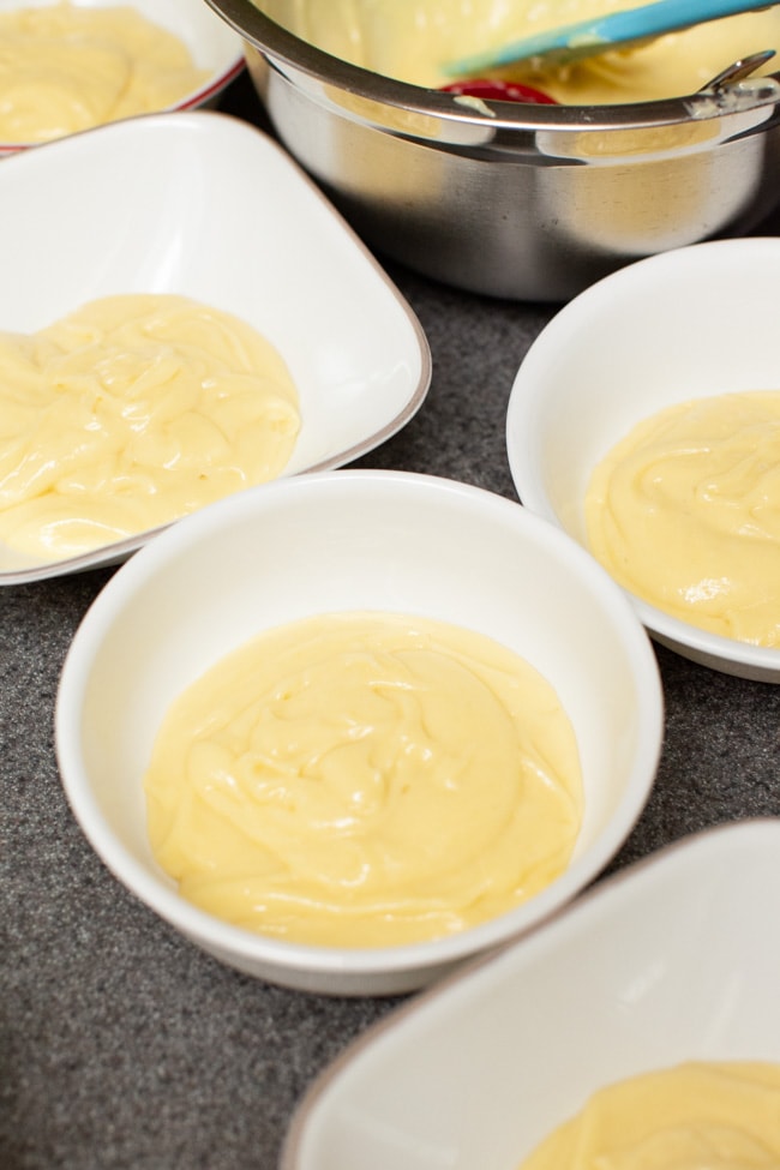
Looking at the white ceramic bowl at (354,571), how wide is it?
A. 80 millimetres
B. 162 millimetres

B. 162 millimetres

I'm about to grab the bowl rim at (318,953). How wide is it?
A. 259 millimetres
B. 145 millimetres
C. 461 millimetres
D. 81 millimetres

B. 145 millimetres

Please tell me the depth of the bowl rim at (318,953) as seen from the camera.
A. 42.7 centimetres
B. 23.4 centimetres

A. 42.7 centimetres

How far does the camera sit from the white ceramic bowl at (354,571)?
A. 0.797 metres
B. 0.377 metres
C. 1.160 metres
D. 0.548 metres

D. 0.548 metres

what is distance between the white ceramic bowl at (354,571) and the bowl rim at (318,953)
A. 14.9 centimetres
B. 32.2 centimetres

A. 14.9 centimetres

